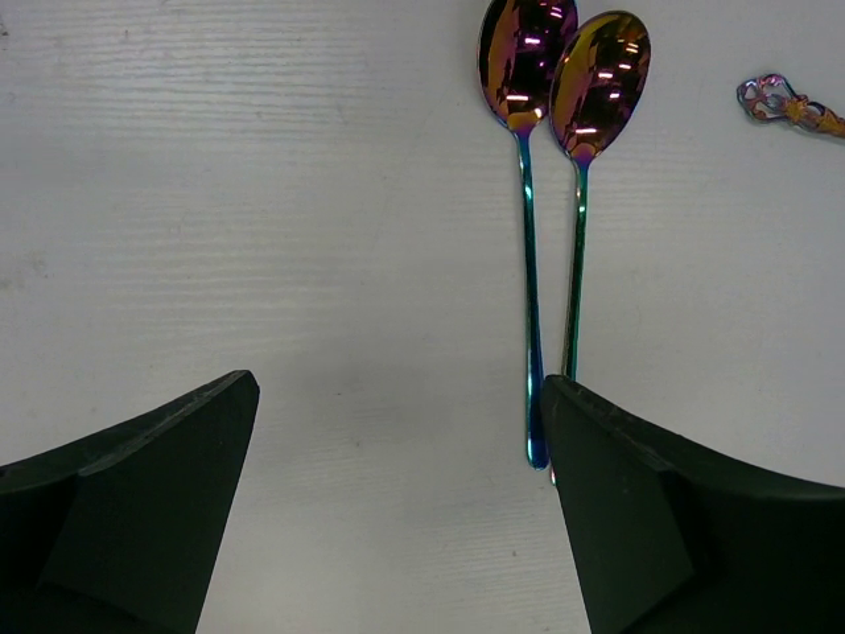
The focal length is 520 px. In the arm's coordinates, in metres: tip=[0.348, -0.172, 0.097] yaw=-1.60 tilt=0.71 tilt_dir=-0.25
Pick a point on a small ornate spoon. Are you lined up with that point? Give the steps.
Small ornate spoon: at (767, 98)
Where the gripper would land if it went straight down: (372, 330)
Error right in the picture ≈ 0.172 m
Error up in the picture ≈ 0.100 m
Picture right, in the arm's axes = (cos(yaw), sin(yaw)) = (cos(-1.60), sin(-1.60)) = (-0.029, -1.000)
Picture up, in the arm's axes = (-sin(yaw), cos(yaw)) = (1.000, -0.029)
Move = error right × picture right + error up × picture up = 0.172 × (-0.029, -1.000) + 0.100 × (1.000, -0.029) = (0.095, -0.175) m
Target = tip + move = (0.348, -0.172) + (0.095, -0.175) = (0.443, -0.347) m
Distance to move = √(0.095² + (-0.175)²) = 0.199 m
Lined up (within 0.02 m)? 0.199 ≥ 0.02, so no
